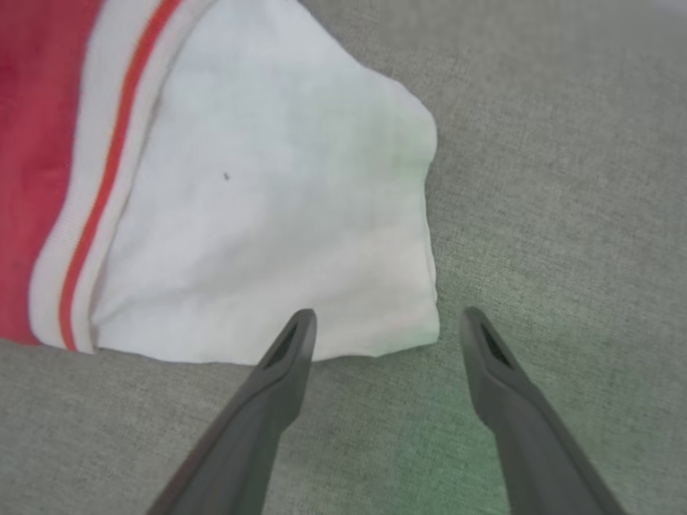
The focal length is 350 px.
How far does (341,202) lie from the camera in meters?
0.132

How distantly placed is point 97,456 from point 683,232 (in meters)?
0.251

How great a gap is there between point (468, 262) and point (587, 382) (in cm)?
6.4

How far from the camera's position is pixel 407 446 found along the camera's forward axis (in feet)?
0.402

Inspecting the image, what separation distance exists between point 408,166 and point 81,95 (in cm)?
13.1

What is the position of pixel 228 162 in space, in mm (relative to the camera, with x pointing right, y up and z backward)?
(-42, 35, -134)

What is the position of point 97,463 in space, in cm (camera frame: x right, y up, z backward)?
(-8.7, -7.3, -12.9)

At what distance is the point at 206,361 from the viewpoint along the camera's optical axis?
5.13 inches

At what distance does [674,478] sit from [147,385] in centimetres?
19.9

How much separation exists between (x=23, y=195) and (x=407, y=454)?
170 millimetres

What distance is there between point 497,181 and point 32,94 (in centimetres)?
19.1

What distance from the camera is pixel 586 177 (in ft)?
0.478

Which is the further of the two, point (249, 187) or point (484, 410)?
point (249, 187)

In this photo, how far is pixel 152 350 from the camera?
5.21 inches

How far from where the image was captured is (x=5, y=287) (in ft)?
0.434

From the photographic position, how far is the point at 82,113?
0.467ft

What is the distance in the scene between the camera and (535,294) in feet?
0.438

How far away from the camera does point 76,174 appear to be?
139 mm

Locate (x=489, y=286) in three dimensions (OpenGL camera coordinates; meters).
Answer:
(0.057, -0.012, -0.134)

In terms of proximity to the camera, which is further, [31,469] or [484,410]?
[31,469]

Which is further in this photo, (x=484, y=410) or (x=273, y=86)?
(x=273, y=86)
